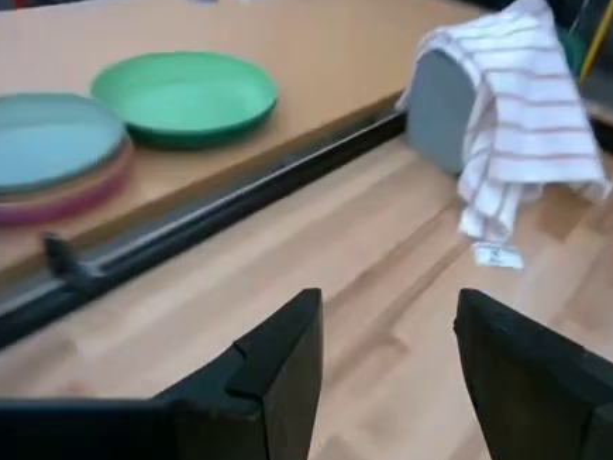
pixel (164, 232) camera distance:
45.9 centimetres
distance from camera to pixel (462, 418):
34.0 centimetres
estimated 3D distance, pixel (250, 34) to pixel (164, 232):
63.3 centimetres
range to pixel (48, 164):
51.0 centimetres
depth at pixel (155, 123):
61.7 centimetres
camera depth of pixel (213, 236):
47.8 centimetres
measured depth of pixel (250, 34):
94.6 centimetres
pixel (147, 328) depth (from camera):
38.9 centimetres
